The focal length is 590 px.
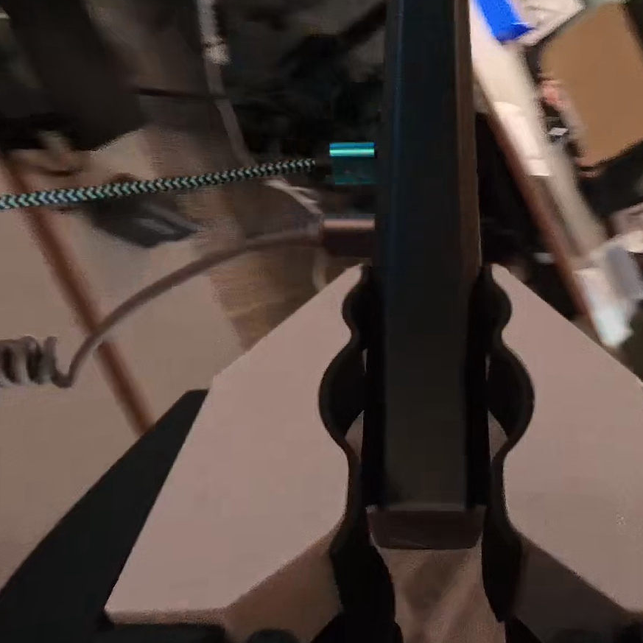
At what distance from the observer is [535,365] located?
9.5 centimetres

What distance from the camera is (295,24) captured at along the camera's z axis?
273.4 centimetres

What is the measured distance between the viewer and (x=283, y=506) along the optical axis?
0.078 m

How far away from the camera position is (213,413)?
0.311ft

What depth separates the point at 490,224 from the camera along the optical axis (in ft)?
5.538

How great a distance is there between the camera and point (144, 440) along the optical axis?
92mm

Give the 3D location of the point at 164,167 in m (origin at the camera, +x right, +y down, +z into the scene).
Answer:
(-0.419, -0.441, 1.813)

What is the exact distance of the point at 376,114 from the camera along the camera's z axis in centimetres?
223.5

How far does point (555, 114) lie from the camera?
1.840m

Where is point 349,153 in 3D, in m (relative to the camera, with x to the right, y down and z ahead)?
(0.009, -0.045, 0.161)

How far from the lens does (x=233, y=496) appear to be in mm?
80
